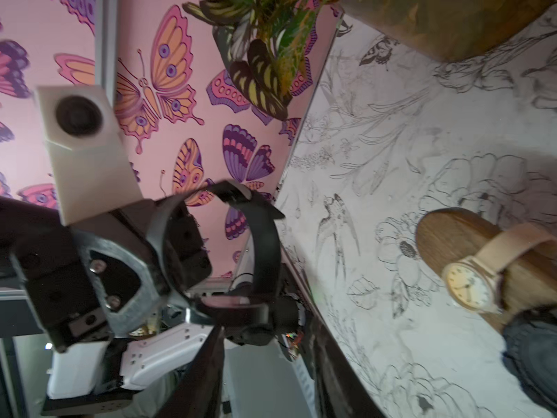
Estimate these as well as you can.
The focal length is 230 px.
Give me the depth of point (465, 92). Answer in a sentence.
The depth of point (465, 92) is 26 cm.

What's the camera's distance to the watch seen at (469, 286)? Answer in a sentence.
From the look of it, the watch seen at (469, 286) is 17 cm from the camera.

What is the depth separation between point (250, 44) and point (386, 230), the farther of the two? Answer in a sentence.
The additional distance from the camera to point (386, 230), beyond point (250, 44), is 12 cm.

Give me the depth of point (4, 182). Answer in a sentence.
The depth at point (4, 182) is 44 cm.

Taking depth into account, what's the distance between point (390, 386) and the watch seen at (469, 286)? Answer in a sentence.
A straight line from point (390, 386) to the watch seen at (469, 286) would be 21 cm long.

